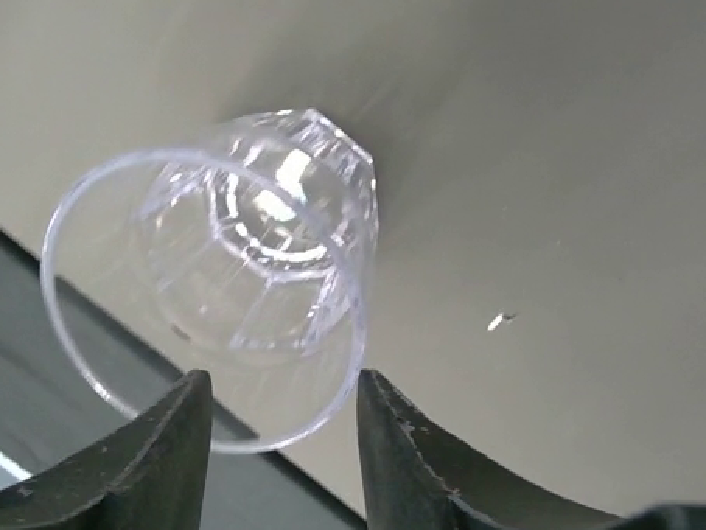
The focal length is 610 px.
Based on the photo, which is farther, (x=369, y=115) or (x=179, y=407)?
(x=369, y=115)

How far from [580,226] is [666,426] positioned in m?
0.090

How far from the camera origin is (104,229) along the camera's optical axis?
9.67 inches

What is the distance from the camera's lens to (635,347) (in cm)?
22.5

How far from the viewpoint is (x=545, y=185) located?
8.14 inches

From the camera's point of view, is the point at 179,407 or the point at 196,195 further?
the point at 196,195

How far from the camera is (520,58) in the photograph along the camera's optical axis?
0.192 metres

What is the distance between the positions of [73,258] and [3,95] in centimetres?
7.0

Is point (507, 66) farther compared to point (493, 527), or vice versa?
point (507, 66)

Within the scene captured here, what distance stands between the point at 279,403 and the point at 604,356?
0.437 feet

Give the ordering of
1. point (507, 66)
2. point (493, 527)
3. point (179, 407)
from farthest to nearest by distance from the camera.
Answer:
1. point (507, 66)
2. point (179, 407)
3. point (493, 527)

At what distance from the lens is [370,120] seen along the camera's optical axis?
0.681 ft

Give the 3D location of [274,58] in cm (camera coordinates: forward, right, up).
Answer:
(20.4, -2.6, 6.9)

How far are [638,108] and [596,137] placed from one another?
1.4 centimetres

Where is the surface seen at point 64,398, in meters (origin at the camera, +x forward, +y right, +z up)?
(0.287, -0.143, -0.066)

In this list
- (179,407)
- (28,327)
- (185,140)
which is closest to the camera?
(179,407)

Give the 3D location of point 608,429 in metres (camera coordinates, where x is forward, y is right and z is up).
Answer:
(0.242, 0.099, -0.064)

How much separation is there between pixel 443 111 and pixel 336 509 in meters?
0.191

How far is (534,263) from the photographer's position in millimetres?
219

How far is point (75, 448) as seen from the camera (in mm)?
300

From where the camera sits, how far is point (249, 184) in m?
0.222

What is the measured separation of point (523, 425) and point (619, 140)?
0.116 meters

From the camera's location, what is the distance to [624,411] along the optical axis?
0.778 feet
